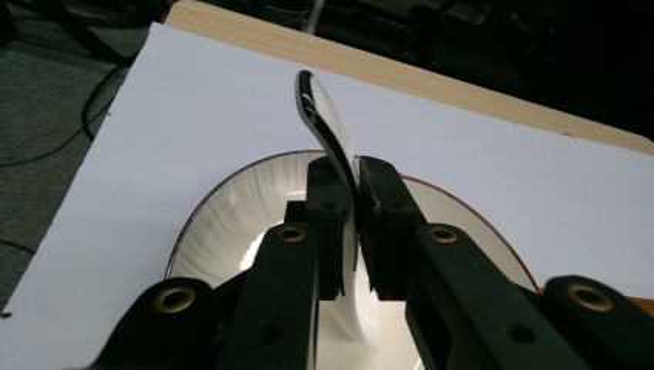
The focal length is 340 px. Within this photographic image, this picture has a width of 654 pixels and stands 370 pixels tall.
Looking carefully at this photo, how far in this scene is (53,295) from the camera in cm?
14.5

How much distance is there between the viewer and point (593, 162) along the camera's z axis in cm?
41.0

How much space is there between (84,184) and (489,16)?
188.0 centimetres

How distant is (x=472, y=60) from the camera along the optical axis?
104.7 cm

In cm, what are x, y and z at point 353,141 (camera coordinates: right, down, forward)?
(2.2, -3.7, 27.8)

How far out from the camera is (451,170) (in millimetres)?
300

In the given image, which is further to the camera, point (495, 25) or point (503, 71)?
point (495, 25)

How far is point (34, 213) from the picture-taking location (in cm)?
77.5

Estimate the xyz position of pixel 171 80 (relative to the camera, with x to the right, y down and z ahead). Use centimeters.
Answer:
(-11.7, -7.9, 25.1)

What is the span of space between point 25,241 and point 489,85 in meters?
1.31

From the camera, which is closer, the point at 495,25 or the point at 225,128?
the point at 225,128

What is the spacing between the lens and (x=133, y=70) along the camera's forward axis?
0.24m

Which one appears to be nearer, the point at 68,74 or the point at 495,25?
the point at 68,74

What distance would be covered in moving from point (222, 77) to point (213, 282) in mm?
178

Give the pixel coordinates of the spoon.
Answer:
(327, 139)

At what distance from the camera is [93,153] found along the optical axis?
19.3 cm

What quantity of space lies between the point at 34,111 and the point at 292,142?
1.05 meters

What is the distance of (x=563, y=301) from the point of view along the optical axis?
0.188 ft
